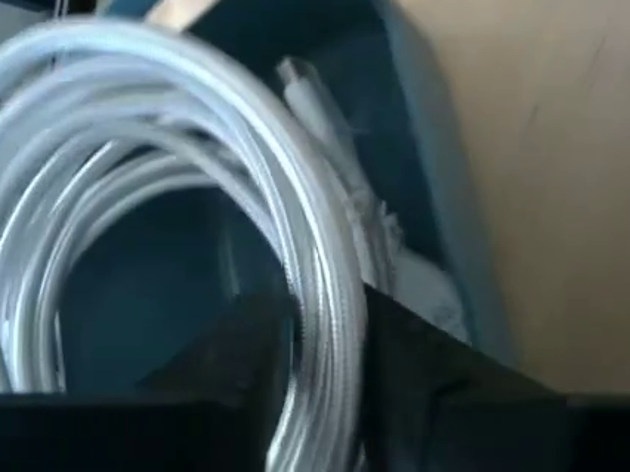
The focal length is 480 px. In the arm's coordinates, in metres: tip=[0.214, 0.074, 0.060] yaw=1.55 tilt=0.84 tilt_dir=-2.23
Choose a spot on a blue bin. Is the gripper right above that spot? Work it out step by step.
Blue bin: at (377, 117)
Spot straight below the gripper: (405, 286)
Gap right in the image ≈ -0.016 m
Gap up in the image ≈ 0.060 m
Image right, in the arm's axes = (cos(yaw), sin(yaw)) = (cos(1.55), sin(1.55)) = (0.021, 1.000)
Image up, in the arm's axes = (-sin(yaw), cos(yaw)) = (-1.000, 0.021)
Move = gap right × image right + gap up × image up = -0.016 × (0.021, 1.000) + 0.060 × (-1.000, 0.021) = (-0.060, -0.015) m
New position = tip + move = (0.214, 0.074) + (-0.060, -0.015) = (0.154, 0.059) m
Length of the move = √((-0.060)² + (-0.015)²) = 0.062 m
Lined up (within 0.02 m)? 0.062 ≥ 0.02, so no
